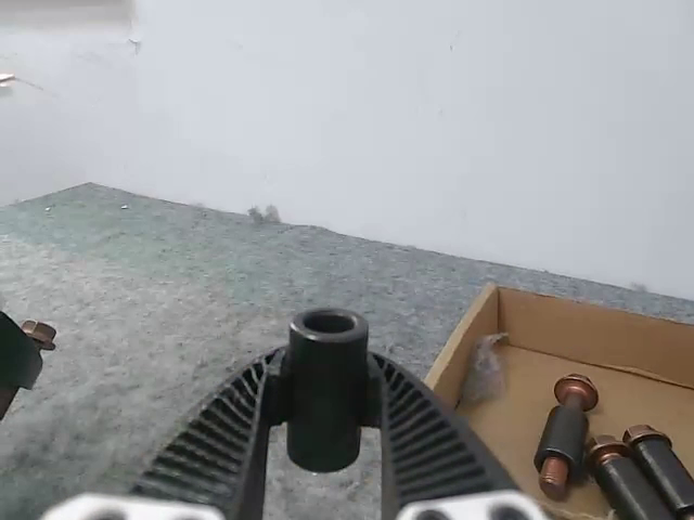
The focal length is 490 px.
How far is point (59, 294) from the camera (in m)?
0.414
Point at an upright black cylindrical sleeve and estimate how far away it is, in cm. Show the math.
Position in the image: (326, 416)
Opposite edges: (325, 308), (325, 471)
Span in the image = 471 - 308 = 163 px
Real span ~ 4.0 cm
Distance = focal length * real span / span in the image = 490 * 4.0 / 163 = 12.0 cm
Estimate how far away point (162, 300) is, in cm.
39.9
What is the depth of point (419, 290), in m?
0.401
